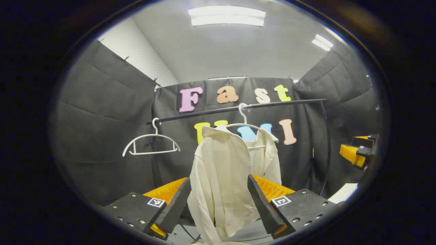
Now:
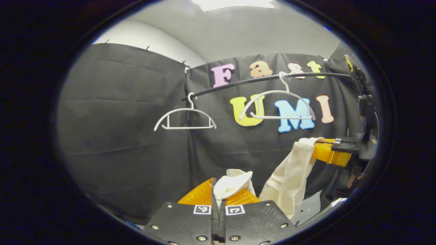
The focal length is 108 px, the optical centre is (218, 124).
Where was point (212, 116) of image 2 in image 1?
[176, 140]
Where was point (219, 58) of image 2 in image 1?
[190, 78]
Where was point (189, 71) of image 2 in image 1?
[158, 90]
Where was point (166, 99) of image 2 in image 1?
[132, 118]
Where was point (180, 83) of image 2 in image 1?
[148, 103]
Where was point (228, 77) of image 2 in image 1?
[195, 101]
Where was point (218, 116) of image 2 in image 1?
[182, 140]
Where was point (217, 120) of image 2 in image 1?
[181, 144]
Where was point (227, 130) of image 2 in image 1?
[190, 153]
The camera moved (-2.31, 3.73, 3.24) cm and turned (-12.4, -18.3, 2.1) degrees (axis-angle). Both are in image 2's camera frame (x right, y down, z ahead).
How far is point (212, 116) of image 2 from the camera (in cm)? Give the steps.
Same point in image 1: (176, 140)
Lens distortion: small
With the camera's turn undone = (176, 140) rotated by (12.4, 18.3, -2.1) degrees = (213, 117)
Parallax in x = 213 - 212 = 1 px, too small to triangulate
Depth: about 106.9 cm
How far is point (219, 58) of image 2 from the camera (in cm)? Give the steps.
Same point in image 1: (190, 78)
Lens distortion: too large to triangulate
Depth: about 251.1 cm
